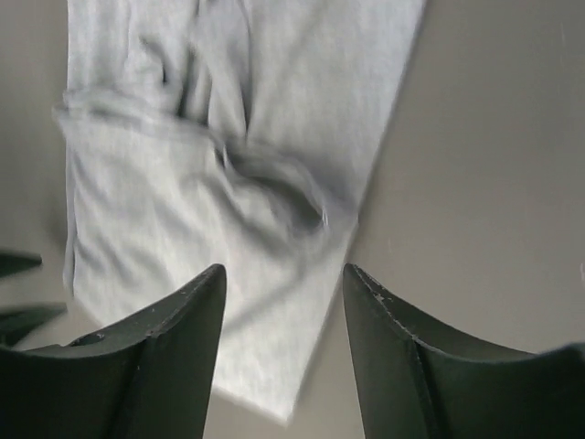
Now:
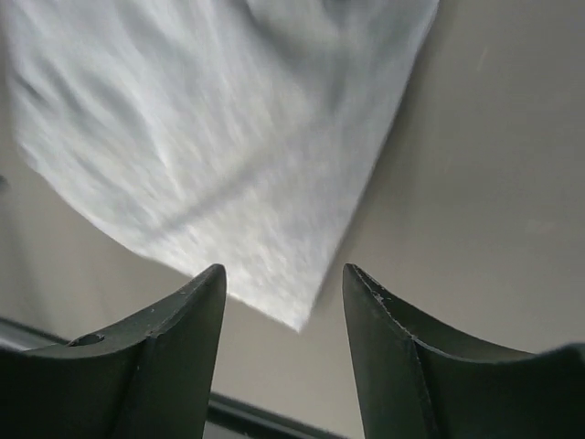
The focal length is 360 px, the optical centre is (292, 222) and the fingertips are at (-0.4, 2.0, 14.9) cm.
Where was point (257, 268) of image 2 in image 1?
[253, 374]
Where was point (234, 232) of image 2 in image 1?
[236, 350]
